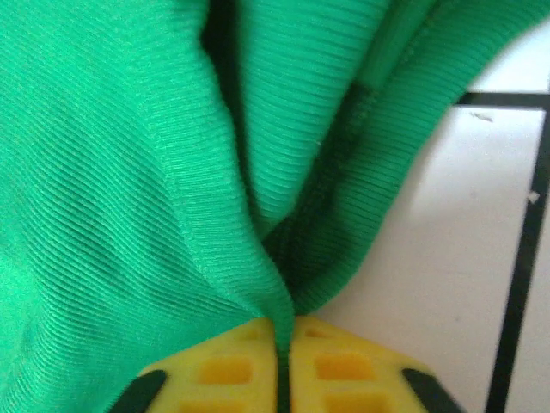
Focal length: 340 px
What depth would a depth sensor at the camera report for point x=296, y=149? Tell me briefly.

Somewhere near 6.8 cm.

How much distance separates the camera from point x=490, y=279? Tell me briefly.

About 8.0 cm.

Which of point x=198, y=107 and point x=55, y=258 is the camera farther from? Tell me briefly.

Probably point x=55, y=258.

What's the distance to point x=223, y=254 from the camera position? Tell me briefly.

Estimated at 7.9 cm.

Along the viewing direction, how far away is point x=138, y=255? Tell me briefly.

Roughly 9.1 cm.

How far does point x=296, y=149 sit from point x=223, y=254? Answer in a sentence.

My estimate is 3.0 cm.

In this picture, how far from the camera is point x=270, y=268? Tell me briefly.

Looks like 7.9 cm.

